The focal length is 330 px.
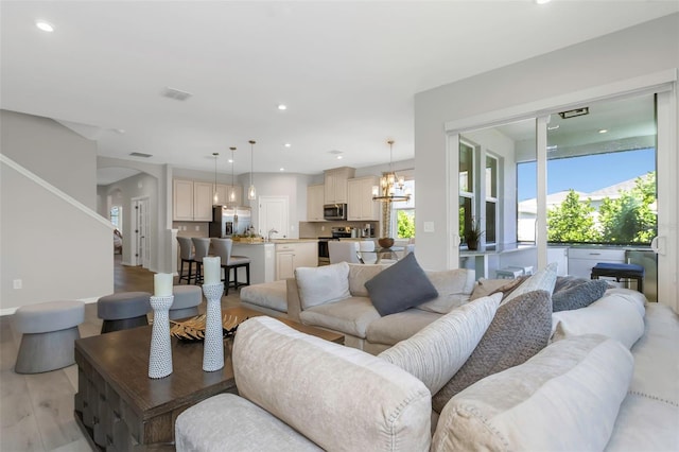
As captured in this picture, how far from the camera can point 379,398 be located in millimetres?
627

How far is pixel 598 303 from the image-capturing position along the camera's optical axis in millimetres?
1439

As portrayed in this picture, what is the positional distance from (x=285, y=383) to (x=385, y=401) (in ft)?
0.92

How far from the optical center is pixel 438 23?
8.39 ft

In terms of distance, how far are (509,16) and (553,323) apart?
2406mm

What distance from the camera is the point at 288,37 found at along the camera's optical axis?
2.73m

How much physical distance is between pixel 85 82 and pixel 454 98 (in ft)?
13.1

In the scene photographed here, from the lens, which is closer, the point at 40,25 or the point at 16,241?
the point at 40,25

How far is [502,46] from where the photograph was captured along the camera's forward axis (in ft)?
9.48

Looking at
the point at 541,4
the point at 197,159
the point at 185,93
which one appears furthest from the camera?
the point at 197,159

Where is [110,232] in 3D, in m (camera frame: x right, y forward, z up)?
(-3.62, 5.24, -0.11)

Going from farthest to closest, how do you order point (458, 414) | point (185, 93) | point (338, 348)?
point (185, 93) → point (338, 348) → point (458, 414)

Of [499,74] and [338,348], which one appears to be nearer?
[338,348]

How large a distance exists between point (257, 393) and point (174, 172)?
335 inches

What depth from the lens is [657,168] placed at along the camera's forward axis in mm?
2650

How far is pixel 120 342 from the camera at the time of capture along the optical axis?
73.5 inches

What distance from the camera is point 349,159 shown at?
743 centimetres

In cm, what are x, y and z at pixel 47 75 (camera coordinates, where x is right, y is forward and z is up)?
(-302, 342, 155)

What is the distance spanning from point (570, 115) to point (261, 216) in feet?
24.2

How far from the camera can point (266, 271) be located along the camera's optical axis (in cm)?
593

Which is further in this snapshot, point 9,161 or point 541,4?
point 9,161

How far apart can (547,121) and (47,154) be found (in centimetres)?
684

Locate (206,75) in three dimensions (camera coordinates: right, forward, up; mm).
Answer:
(-1378, 3422, 1553)
